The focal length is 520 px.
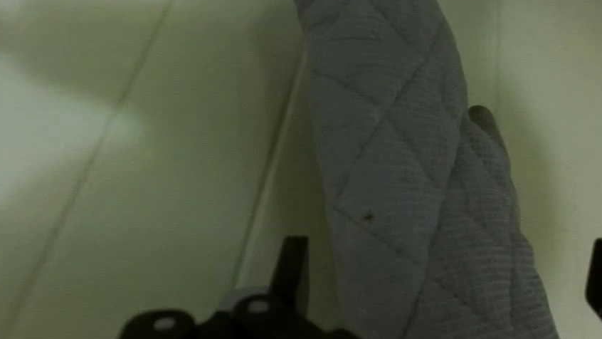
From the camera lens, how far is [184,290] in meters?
0.249

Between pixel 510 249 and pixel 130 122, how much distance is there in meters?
0.194

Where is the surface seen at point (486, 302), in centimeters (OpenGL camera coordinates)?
(7.3, -5.2, -19.8)

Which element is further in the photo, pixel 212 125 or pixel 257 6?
pixel 257 6

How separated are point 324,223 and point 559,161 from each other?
0.780ft

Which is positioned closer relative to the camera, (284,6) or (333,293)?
(333,293)

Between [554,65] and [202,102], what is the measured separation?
345mm

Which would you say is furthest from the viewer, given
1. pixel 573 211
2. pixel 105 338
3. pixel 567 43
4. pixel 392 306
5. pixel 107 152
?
pixel 567 43

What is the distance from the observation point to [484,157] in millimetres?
249

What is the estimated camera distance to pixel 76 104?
0.267 m

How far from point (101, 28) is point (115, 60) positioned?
20 mm

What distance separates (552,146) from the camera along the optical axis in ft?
1.383

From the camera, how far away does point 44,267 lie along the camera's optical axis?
0.230 m

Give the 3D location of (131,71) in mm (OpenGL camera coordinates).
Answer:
(-88, 51, -287)

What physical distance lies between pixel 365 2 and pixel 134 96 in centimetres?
12.7

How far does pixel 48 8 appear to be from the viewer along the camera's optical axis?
0.281 metres

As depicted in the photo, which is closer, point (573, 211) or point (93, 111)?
point (93, 111)

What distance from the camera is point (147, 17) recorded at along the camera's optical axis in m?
0.305

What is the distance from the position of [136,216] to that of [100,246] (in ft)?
0.071

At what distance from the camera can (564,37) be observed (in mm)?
502

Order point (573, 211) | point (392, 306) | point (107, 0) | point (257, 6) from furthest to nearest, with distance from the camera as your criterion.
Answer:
point (573, 211), point (257, 6), point (107, 0), point (392, 306)

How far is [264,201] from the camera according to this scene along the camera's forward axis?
0.940ft

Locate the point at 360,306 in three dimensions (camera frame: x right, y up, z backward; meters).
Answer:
(0.023, -0.053, -0.198)
